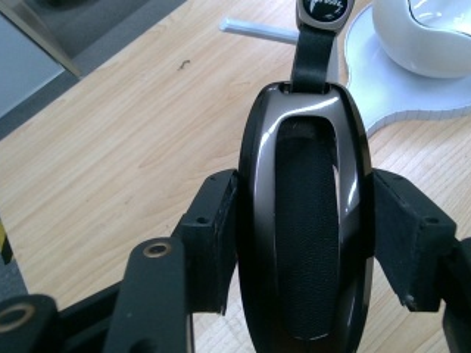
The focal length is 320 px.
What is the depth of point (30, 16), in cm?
142.3
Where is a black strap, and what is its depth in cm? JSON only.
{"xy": [315, 55], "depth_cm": 9.8}
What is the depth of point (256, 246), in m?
0.092
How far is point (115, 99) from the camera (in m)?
0.400
